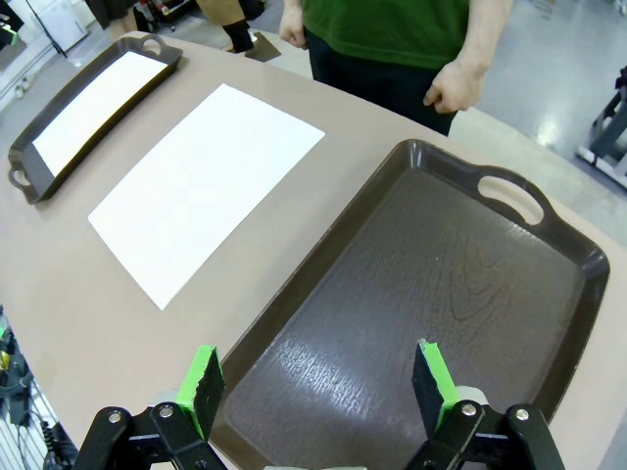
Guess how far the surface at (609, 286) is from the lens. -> 306 mm
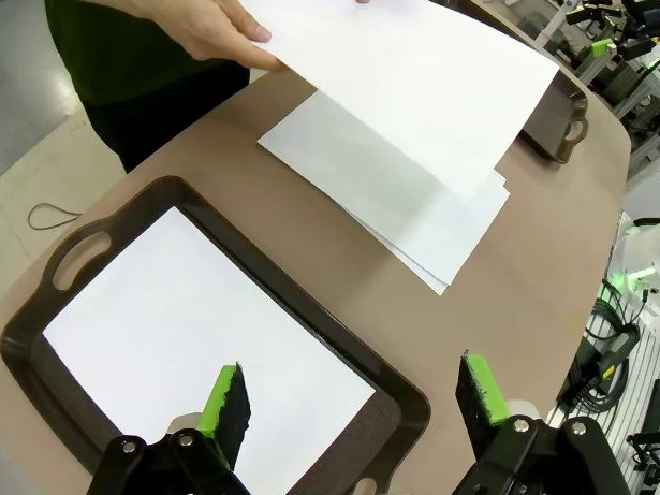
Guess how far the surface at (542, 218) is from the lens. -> 536 mm
